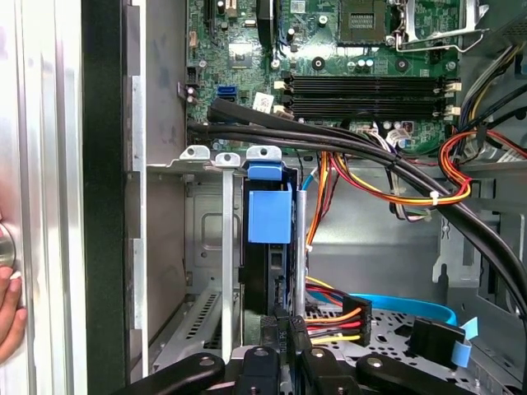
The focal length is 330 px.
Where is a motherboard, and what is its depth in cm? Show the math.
Pixel: (317, 62)
Endpoints: (187, 72), (455, 77)
Apparent span = √((455 − 187)² + (77 − 72)²) = 268 px
True span ≈ 24.2 cm
Distance from the camera = focal length × true span ÷ apparent span = 330 × 24.2 ÷ 268 = 29.8 cm
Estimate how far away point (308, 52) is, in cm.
29.3
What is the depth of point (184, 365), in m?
0.105
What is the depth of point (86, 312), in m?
0.150
